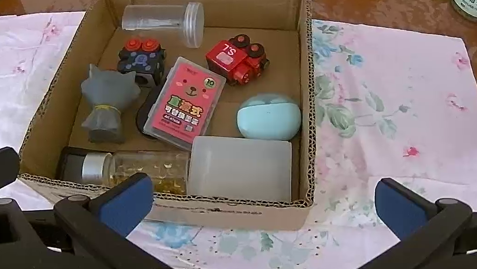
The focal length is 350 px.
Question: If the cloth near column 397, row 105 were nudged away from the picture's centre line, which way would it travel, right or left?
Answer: right

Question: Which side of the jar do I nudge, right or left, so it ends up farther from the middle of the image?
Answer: right

